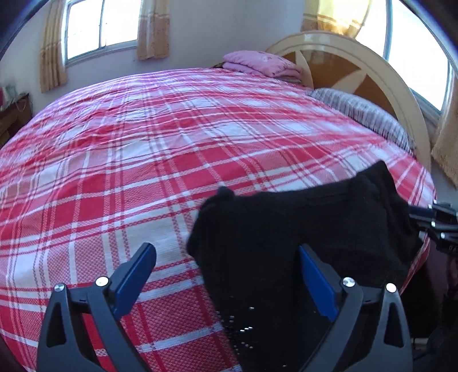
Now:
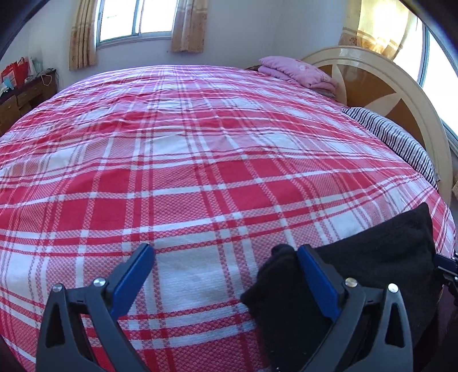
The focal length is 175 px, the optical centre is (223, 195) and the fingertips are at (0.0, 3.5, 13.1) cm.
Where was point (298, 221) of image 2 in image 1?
[241, 192]
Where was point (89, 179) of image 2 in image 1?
[74, 186]
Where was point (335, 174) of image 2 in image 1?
[283, 151]
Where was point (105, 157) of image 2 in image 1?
[85, 167]
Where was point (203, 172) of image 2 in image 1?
[161, 167]
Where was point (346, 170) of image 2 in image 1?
[297, 145]
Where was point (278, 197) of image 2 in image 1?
[222, 175]
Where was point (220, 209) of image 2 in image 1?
[173, 191]
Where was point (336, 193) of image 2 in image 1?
[283, 166]
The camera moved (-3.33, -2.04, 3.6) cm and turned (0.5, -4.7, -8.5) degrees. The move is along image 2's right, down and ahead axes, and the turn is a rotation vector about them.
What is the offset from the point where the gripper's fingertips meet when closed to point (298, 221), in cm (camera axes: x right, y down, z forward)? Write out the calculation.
Match in image 1: (241, 192)
Lens distortion: too large to triangulate
Depth ≈ 14.7 cm
Right of the camera ≈ 6.8 cm
Down from the camera ≈ 2.4 cm
From the fingertips = (right, down, depth) - fingertips = (6.8, 2.4, 14.7) - (0.0, 3.5, 13.1) = (6.8, -1.1, 1.6) cm
Would the fingertips close on that exact spot? no
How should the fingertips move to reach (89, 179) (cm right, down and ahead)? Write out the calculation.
Match in image 1: (74, 186)
Lens distortion: too large to triangulate
Depth ≈ 14.1 cm
Right of the camera ≈ -13.8 cm
Down from the camera ≈ -1.6 cm
From the fingertips = (right, down, depth) - fingertips = (-13.8, -1.6, 14.1) - (0.0, 3.5, 13.1) = (-13.8, -5.1, 1.0) cm
Would the fingertips close on that exact spot? no
